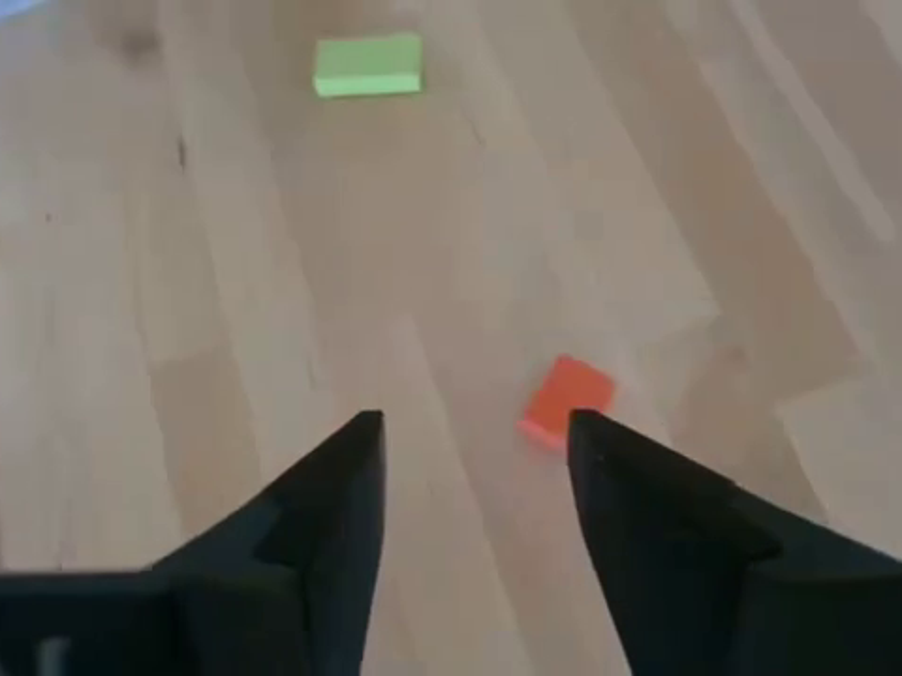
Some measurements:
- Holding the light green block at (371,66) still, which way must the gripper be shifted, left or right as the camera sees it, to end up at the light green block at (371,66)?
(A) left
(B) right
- A
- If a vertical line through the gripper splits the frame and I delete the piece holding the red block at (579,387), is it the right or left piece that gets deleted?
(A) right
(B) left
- A
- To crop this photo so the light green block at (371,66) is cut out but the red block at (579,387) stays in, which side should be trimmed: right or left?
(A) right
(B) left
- B
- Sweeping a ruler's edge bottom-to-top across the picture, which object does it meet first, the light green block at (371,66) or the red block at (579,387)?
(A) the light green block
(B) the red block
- B
